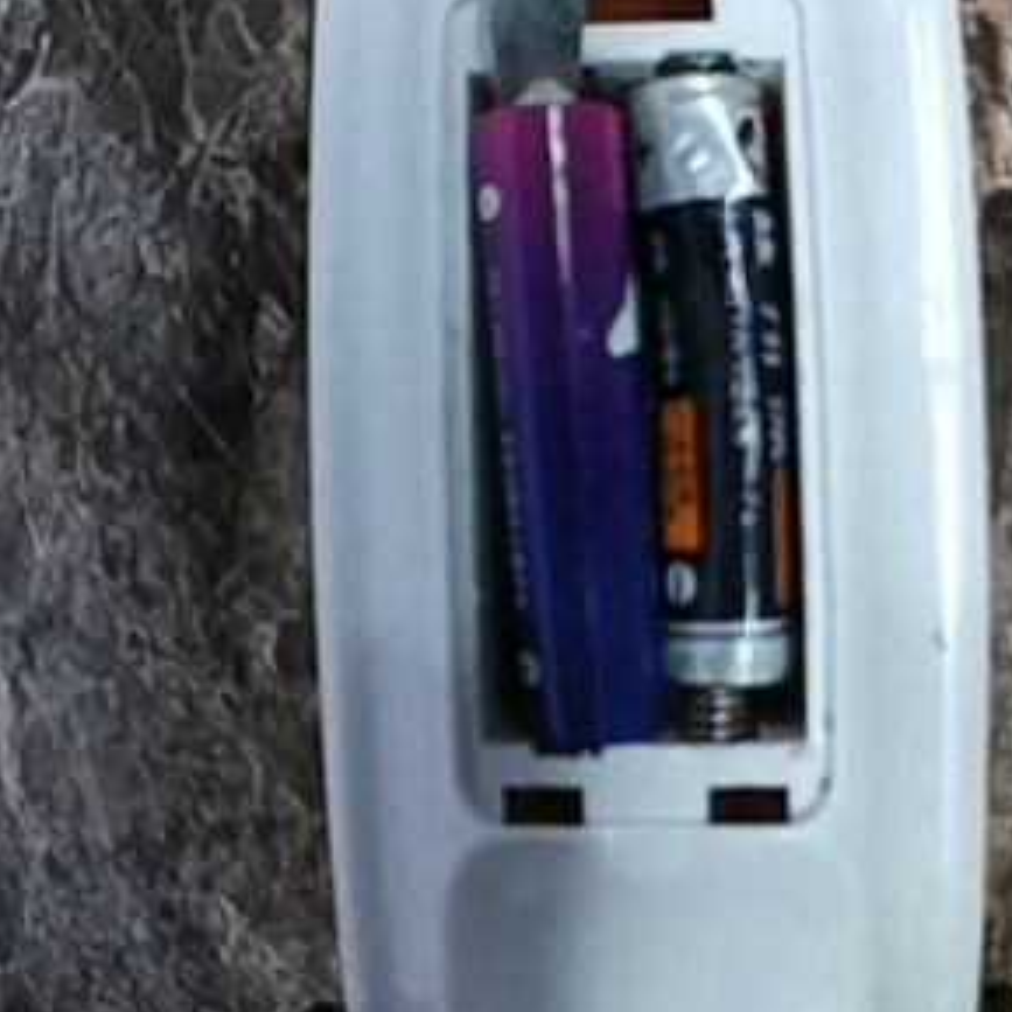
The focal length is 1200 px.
Query: Would a coin placed midway between the purple battery located at (x=555, y=222) and the dark battery located at (x=712, y=236) be on the right of the dark battery located at (x=712, y=236) in the photo?
Result: no
Query: Suppose the dark battery located at (x=712, y=236) gets nudged to the right in the picture; would it end up more centred?
Result: no
